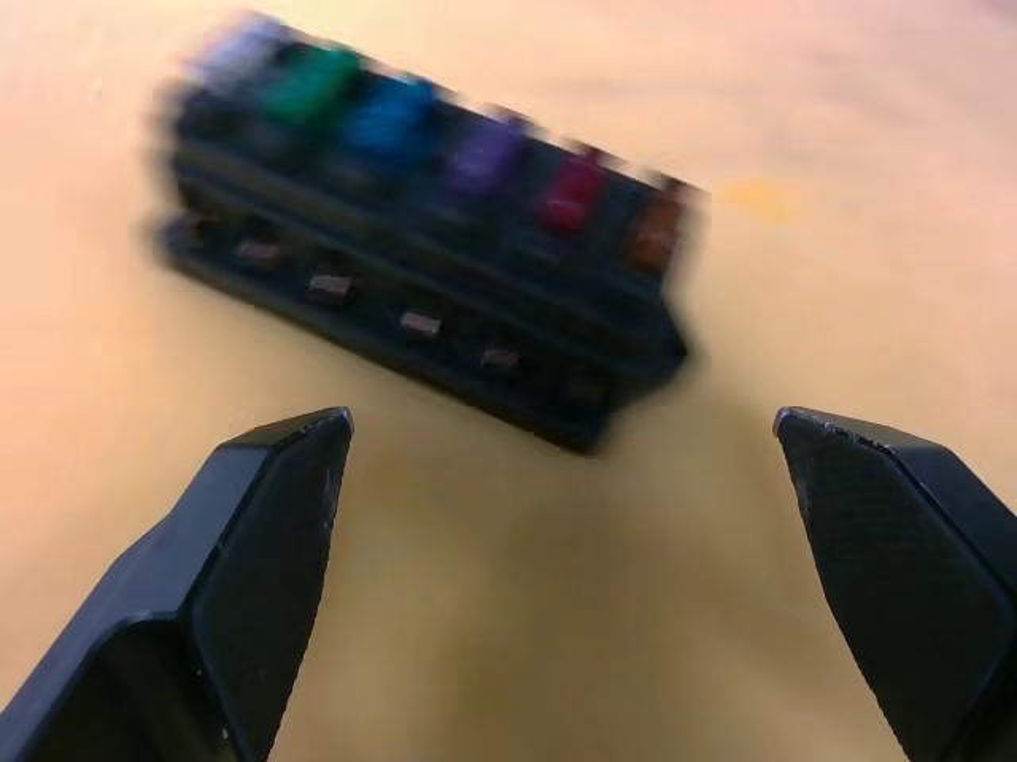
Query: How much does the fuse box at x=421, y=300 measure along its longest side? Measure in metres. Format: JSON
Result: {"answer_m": 0.104}
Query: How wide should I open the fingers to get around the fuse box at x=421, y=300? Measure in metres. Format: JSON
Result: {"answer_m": 0.053}
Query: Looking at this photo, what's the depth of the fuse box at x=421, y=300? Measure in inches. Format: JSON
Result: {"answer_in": 4.9}
